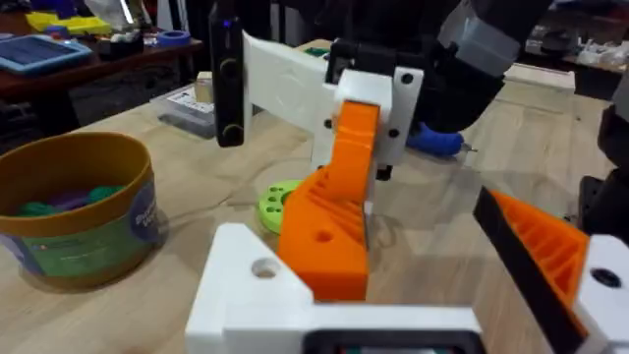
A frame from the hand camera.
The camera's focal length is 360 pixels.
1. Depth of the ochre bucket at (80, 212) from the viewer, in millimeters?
278 millimetres
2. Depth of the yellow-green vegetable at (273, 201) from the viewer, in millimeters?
413 millimetres
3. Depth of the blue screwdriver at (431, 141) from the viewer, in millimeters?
536 millimetres
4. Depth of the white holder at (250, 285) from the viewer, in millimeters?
77 millimetres
